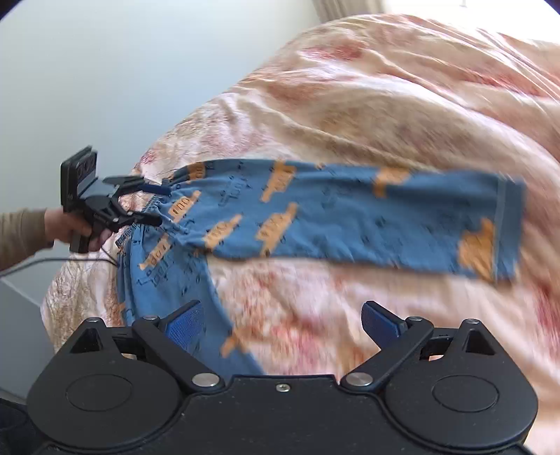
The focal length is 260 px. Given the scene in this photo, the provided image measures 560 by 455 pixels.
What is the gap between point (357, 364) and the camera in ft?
0.75

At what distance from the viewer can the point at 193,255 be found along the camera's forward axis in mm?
404

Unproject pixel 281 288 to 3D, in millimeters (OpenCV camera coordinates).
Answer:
(-2, 55, 309)

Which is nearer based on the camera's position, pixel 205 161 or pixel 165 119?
pixel 205 161

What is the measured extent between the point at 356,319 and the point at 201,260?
0.815 feet

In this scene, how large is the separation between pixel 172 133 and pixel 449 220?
0.74 m

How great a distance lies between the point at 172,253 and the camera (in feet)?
1.40

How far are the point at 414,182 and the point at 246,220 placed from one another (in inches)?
10.18

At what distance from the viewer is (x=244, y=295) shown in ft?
1.06

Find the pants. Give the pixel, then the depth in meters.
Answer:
(315,217), 0.363 meters

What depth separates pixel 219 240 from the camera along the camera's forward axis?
397 mm

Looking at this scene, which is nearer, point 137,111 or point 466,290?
point 466,290

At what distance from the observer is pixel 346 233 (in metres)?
0.33

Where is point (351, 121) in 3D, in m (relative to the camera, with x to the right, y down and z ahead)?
(0.123, -0.219, 0.428)

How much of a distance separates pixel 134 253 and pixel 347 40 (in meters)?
0.88

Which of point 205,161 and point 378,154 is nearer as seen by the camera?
point 378,154

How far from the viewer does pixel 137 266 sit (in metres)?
0.43

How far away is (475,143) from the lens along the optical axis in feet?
0.85

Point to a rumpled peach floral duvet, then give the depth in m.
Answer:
[402, 104], 0.350 m
